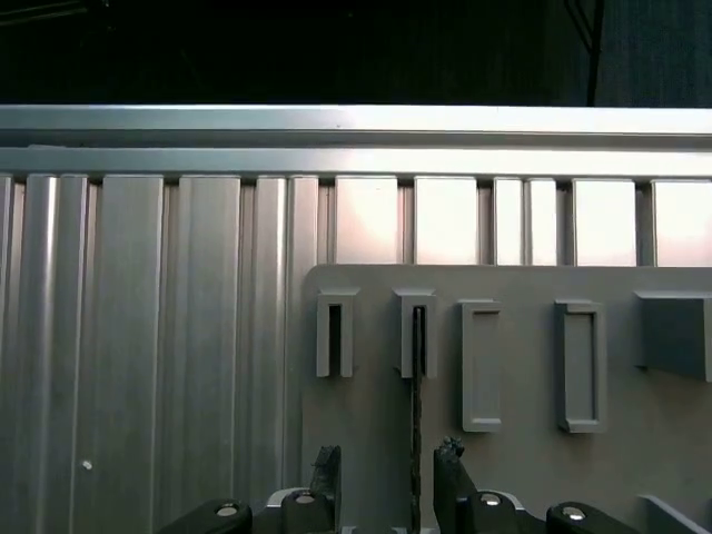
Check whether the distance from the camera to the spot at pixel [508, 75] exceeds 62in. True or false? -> False
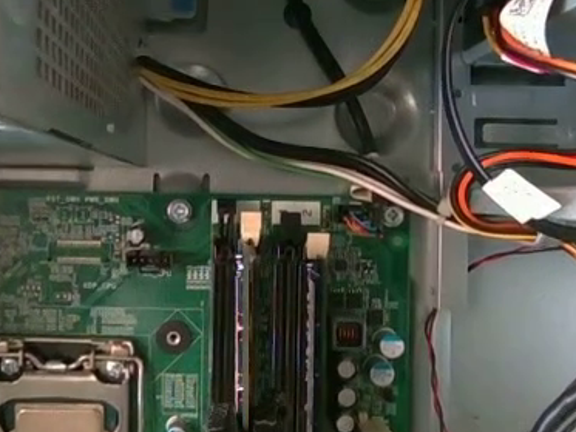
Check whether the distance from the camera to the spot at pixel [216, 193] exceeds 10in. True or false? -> False
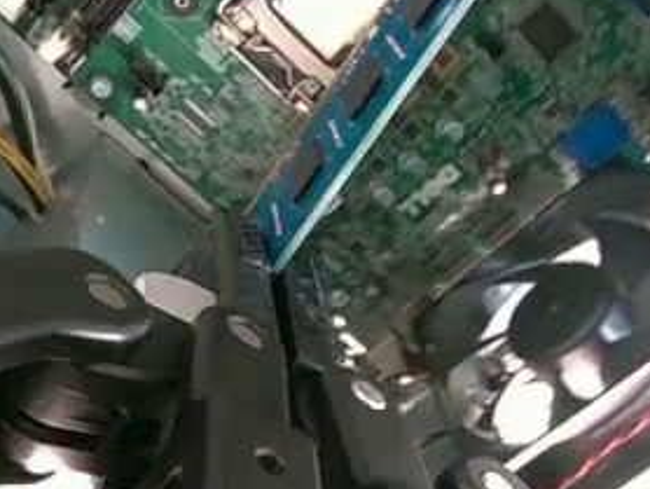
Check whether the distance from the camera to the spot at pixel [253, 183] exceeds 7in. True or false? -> True
